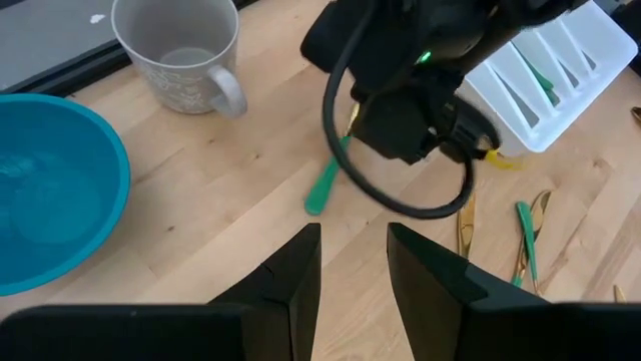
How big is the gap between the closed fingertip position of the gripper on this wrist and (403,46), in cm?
10.4

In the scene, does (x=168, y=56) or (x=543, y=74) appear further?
(x=543, y=74)

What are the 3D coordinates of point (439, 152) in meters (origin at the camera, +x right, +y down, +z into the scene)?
(0.144, -0.038, 0.401)

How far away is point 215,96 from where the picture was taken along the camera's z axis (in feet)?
1.036

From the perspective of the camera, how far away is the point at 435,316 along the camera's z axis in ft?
0.232

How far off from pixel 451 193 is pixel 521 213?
9.3 centimetres

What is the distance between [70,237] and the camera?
28.6cm

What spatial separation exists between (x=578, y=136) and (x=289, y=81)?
0.416 meters

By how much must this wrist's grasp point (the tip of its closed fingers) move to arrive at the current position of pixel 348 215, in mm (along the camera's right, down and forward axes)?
(17, 15, 243)

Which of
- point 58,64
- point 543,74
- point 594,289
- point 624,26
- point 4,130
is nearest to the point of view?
point 4,130

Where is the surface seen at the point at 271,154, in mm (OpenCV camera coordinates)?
(-56, -31, 354)

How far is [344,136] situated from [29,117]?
0.941 feet

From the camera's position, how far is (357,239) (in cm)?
34.6

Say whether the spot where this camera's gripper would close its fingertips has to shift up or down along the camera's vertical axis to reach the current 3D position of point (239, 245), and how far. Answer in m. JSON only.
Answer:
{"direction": "down", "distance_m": 0.041}

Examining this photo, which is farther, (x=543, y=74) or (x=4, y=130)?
(x=543, y=74)

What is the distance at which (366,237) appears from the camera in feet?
1.144

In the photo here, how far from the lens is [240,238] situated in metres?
0.321

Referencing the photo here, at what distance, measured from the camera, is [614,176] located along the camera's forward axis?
1.478ft

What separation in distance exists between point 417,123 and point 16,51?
38.6 cm

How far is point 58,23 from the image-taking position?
13.11 inches

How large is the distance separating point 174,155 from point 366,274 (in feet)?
0.760

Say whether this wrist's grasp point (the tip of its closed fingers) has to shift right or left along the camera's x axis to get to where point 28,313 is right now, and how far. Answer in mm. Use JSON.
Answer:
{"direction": "left", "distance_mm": 42}

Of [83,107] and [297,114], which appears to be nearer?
[83,107]

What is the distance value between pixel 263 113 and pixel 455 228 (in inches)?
10.07

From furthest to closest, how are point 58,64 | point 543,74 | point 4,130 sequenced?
point 543,74, point 58,64, point 4,130

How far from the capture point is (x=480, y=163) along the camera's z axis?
0.411 metres

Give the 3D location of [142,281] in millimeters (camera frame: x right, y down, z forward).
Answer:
(-164, 88, 292)
